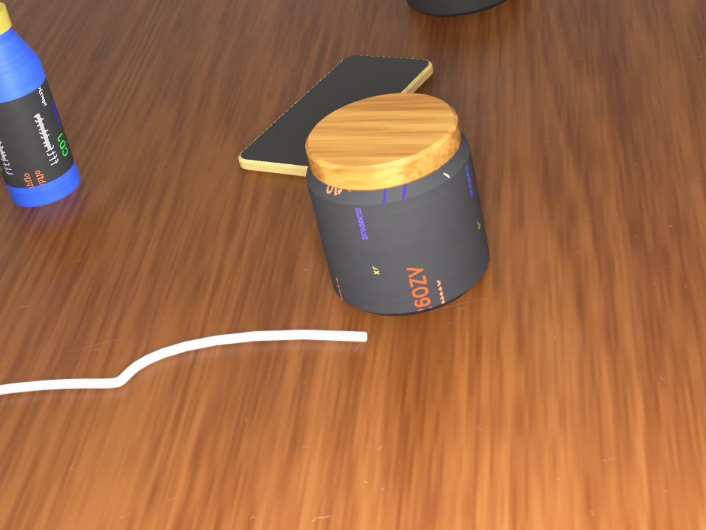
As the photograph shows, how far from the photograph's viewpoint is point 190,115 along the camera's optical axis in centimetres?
108.2

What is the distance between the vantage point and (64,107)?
113.8 cm

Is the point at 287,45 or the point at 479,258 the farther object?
the point at 287,45

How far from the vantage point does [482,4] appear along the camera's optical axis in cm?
112.3

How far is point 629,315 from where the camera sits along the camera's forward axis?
0.773m

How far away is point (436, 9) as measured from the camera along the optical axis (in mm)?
1131

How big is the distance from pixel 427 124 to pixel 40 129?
31.5cm

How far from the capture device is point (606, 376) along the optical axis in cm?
73.5

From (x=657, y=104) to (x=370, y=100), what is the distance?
22.6cm

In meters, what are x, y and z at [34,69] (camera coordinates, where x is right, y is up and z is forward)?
(-0.207, 0.127, 0.973)

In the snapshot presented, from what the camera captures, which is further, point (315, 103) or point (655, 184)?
point (315, 103)

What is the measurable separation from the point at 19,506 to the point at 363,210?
0.228 metres

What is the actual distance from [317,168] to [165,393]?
14.5cm

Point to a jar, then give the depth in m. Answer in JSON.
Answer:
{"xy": [396, 204], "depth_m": 0.769}

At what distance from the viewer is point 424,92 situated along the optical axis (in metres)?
1.036

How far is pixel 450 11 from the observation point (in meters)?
1.127

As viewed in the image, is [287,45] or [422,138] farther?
[287,45]

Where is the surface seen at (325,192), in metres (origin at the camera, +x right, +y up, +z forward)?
(-0.014, 0.038, 0.786)
